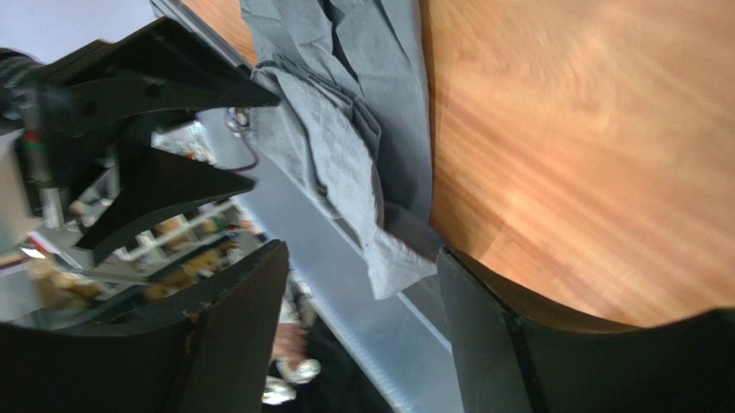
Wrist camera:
which one closer to camera, the spot at (x=252, y=117) or the shirt at (x=345, y=147)?

the shirt at (x=345, y=147)

What's the distance from my viewpoint to the spot at (x=83, y=232)?

around 219 millimeters

Please tell me the depth of the spot at (x=129, y=87) as seen from the camera.

around 170 millimeters

Tell me how far it is between the shirt at (x=345, y=147) and the spot at (x=129, y=87).

around 183 millimeters

The spot at (x=252, y=381) is further than the spot at (x=201, y=371) by how much?

around 32 millimeters

